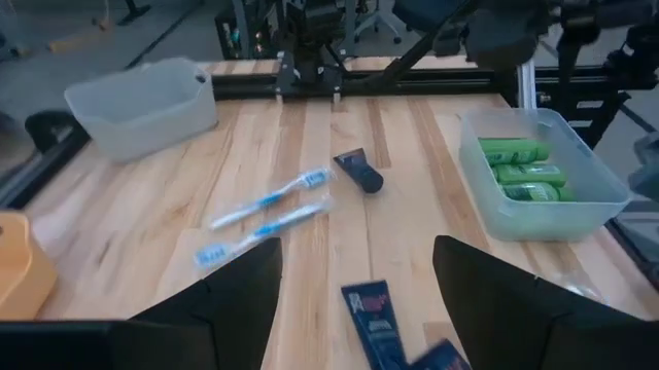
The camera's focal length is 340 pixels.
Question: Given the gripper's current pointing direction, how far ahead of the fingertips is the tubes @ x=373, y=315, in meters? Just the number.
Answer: 0.146

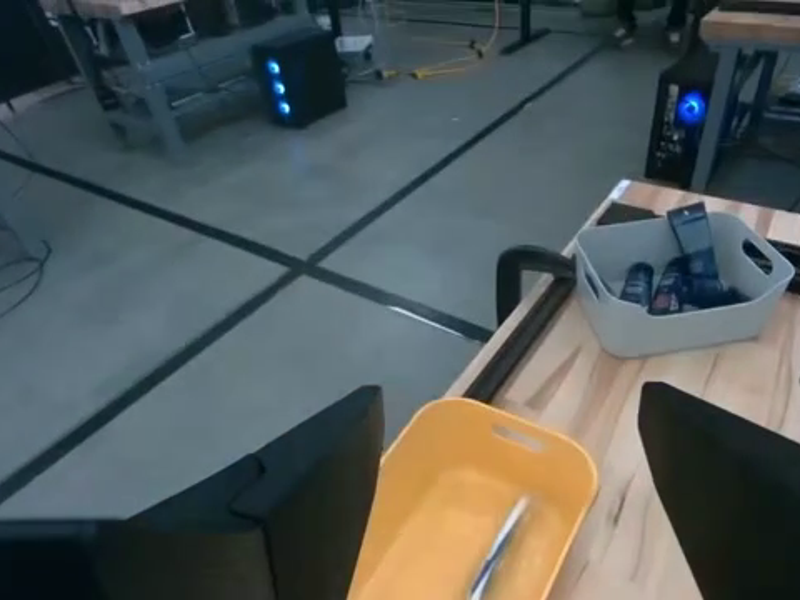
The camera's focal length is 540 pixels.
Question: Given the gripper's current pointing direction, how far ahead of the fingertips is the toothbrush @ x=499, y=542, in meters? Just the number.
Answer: 0.229

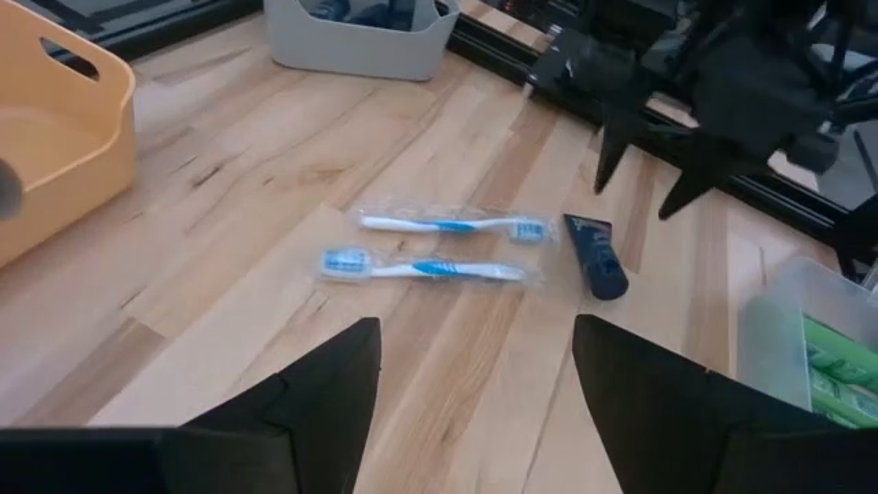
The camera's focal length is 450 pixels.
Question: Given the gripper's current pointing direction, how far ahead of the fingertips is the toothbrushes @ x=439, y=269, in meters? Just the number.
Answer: 0.210

